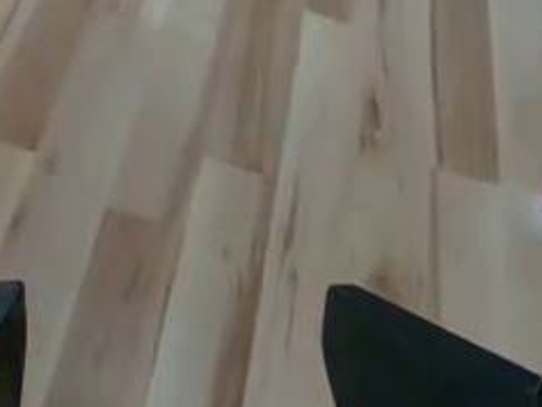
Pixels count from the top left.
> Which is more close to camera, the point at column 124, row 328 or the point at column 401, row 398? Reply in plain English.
The point at column 401, row 398 is the nearer one.
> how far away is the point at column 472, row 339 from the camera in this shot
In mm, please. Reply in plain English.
Its depth is about 413 millimetres.
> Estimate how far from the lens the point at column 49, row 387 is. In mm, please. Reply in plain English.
Approximately 325 millimetres.
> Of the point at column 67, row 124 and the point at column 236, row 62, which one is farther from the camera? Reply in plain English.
The point at column 236, row 62, I'd say.
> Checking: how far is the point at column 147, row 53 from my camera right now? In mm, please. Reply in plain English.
It's about 449 millimetres away.
